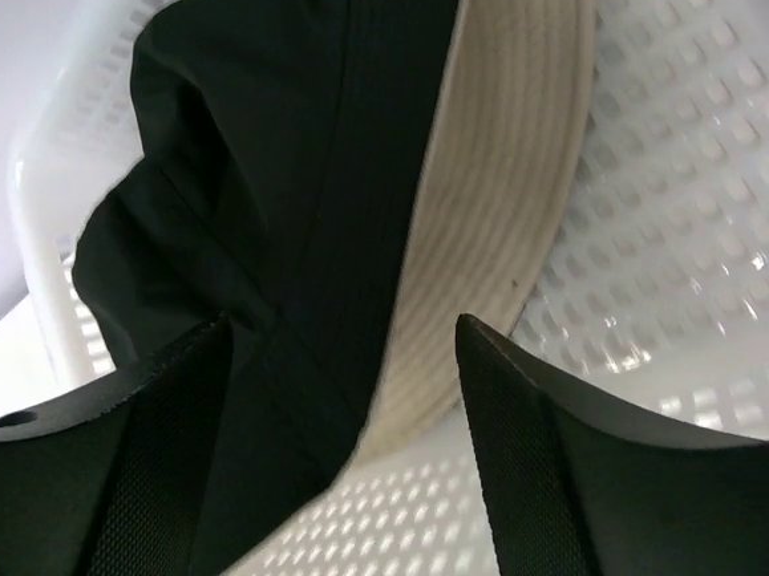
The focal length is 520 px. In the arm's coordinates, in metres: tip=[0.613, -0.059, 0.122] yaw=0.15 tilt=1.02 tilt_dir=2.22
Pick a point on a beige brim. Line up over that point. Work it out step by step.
Beige brim: at (517, 88)
Where the gripper would land: (493, 282)
Gap right in the picture: about 0.014 m
Gap up in the picture: about 0.083 m
Picture right, in the arm's axes = (cos(yaw), sin(yaw)) = (cos(0.15), sin(0.15)) = (0.989, 0.149)
Picture up, in the arm's axes = (-sin(yaw), cos(yaw)) = (-0.149, 0.989)
Move = gap right * picture right + gap up * picture up = 0.014 * (0.989, 0.149) + 0.083 * (-0.149, 0.989) = (0.001, 0.084) m
Goal = tip + move = (0.613, -0.059) + (0.001, 0.084) = (0.614, 0.025) m
Distance to move = sqrt(0.001^2 + 0.084^2) = 0.084 m
Lined up before moving (within 0.02 m)? 0.084 >= 0.02, so no
